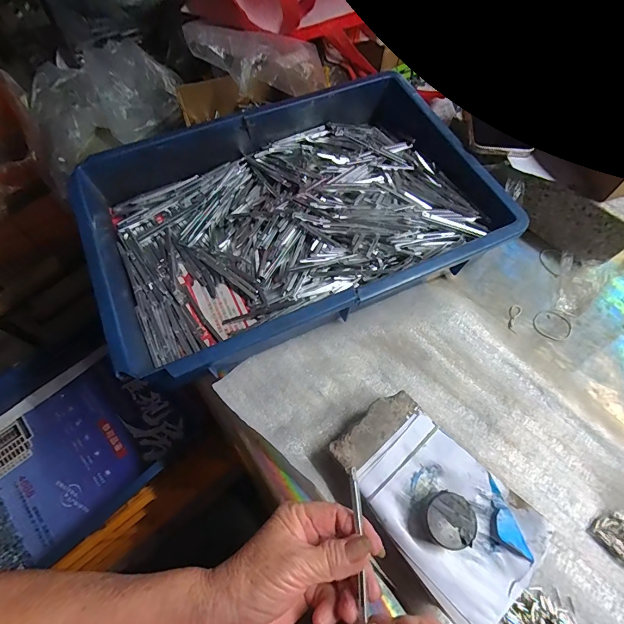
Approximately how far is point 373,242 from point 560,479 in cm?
29.3

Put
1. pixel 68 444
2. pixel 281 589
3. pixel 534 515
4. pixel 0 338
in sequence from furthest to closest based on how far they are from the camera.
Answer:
pixel 0 338 → pixel 68 444 → pixel 534 515 → pixel 281 589

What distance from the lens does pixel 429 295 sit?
41.0 centimetres

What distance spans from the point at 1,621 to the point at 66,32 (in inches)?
26.21

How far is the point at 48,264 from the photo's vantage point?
26.63 inches

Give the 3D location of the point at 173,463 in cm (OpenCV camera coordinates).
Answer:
(-22.2, 24.3, 59.0)

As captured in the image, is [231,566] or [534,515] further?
[534,515]

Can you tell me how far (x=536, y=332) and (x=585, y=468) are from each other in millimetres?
140

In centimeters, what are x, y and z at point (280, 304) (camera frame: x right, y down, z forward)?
(-3.4, -0.9, 39.7)

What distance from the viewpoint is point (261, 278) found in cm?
41.7

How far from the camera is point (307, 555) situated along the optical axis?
0.789 ft

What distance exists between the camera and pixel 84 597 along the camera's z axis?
0.235 meters

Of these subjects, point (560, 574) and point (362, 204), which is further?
point (362, 204)

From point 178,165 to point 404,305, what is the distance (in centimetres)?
31.5

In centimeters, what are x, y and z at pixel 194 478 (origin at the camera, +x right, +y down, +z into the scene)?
(-20.6, 29.2, 64.5)

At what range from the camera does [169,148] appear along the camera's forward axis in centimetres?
42.9

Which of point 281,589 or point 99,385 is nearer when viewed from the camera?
point 281,589

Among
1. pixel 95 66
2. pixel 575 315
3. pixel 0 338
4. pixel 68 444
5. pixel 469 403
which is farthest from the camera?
pixel 0 338

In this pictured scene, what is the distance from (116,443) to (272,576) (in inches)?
18.52

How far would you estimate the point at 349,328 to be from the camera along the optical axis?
0.400 meters

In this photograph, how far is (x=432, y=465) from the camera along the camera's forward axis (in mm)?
311

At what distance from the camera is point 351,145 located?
1.544 feet

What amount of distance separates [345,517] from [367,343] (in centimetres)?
17.7
